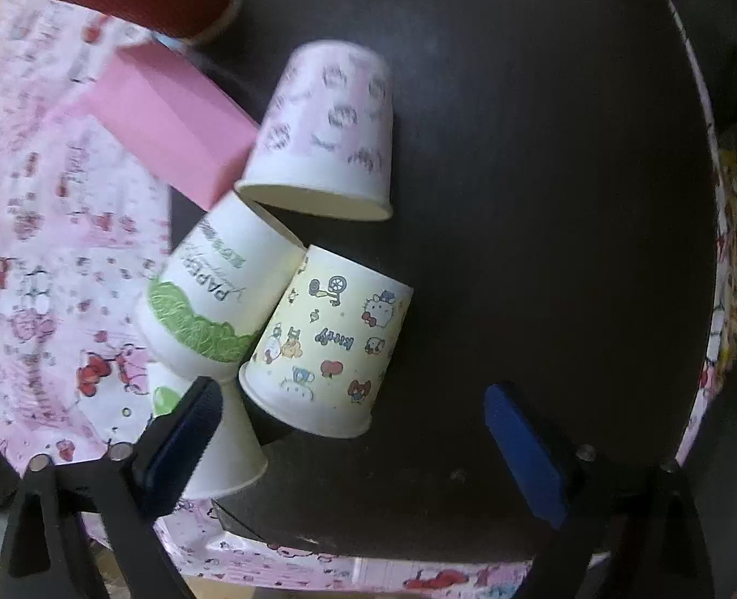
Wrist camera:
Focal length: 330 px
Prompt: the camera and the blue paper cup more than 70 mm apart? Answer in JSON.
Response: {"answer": null}

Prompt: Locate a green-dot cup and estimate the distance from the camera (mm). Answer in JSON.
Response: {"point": [220, 455], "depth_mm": 169}

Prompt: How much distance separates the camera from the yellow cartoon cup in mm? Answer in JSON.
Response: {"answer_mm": 138}

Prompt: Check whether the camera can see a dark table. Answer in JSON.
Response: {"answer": true}

